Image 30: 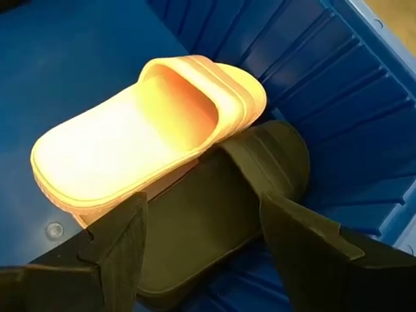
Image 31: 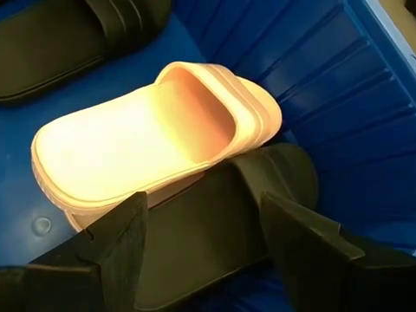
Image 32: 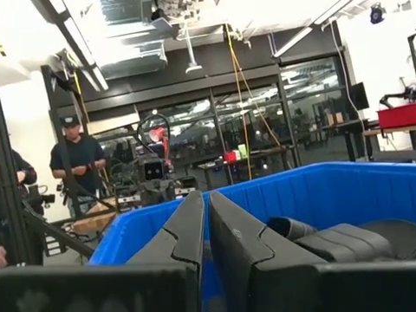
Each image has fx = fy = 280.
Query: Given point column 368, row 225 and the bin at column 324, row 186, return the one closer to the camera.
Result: point column 368, row 225
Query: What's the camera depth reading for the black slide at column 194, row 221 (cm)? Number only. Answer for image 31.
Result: 24.4
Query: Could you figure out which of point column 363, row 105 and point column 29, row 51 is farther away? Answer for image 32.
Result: point column 363, row 105
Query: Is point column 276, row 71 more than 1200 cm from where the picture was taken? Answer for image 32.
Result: No
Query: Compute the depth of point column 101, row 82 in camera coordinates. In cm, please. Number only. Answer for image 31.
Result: 34.2
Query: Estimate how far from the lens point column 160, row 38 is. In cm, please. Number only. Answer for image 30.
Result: 40.1
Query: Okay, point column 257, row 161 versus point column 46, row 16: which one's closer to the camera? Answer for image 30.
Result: point column 257, row 161
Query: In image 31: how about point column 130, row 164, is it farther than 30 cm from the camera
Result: No
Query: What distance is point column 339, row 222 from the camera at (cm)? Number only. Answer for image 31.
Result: 28.4
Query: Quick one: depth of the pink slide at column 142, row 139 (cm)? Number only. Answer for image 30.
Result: 23.9
